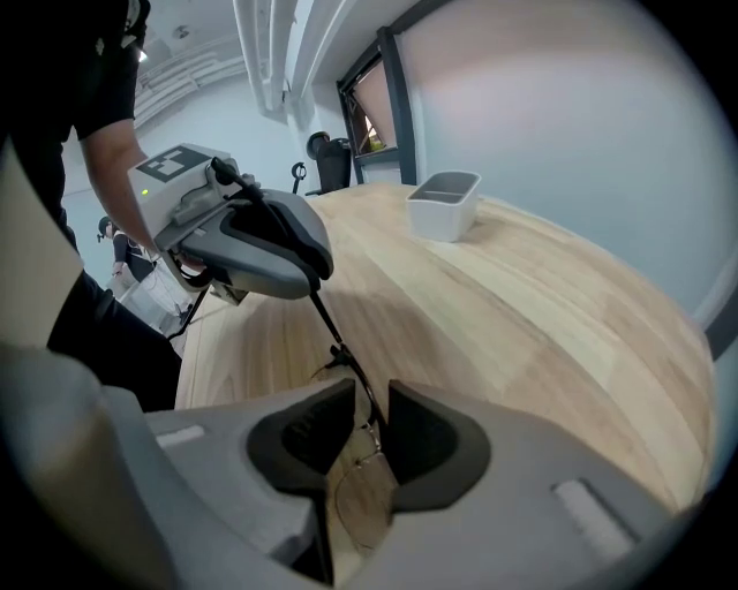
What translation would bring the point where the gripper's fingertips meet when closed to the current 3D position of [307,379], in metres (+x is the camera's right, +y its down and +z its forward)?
(-0.044, 0.016, 0.022)

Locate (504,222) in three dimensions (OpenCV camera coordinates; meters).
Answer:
(0.266, -0.143, 0.280)

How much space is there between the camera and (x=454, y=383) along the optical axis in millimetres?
110

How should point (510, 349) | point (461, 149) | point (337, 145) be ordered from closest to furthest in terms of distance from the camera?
point (510, 349) → point (461, 149) → point (337, 145)

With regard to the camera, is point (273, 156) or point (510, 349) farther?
point (273, 156)

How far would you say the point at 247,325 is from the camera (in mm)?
189

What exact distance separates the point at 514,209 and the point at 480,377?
1.489 ft

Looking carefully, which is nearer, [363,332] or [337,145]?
[363,332]

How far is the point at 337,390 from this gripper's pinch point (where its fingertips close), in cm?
2.4

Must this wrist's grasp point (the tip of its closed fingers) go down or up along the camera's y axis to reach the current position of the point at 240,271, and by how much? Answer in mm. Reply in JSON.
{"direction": "up", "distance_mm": 67}

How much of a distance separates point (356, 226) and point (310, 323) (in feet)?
0.877

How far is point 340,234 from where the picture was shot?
13.72 inches

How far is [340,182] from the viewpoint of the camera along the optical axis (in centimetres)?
106.1

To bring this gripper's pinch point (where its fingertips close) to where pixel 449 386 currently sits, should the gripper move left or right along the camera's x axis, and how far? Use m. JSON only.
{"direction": "right", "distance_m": 0.063}

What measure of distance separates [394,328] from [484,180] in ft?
3.159

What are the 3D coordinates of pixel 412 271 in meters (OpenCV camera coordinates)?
(0.052, -0.029, 0.214)

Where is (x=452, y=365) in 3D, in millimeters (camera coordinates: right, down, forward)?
(62, 54, 120)

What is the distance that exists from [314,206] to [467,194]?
0.610 m

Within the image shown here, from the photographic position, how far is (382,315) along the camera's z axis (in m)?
0.171

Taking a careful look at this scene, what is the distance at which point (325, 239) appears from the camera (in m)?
0.109

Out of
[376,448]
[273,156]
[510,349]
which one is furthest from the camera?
[273,156]

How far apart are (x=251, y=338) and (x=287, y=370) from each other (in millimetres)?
73

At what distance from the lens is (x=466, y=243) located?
0.794 ft

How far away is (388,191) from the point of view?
24.00 inches

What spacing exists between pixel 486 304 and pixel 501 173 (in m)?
0.858

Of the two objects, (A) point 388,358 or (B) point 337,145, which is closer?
(A) point 388,358

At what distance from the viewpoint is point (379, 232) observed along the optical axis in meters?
0.321
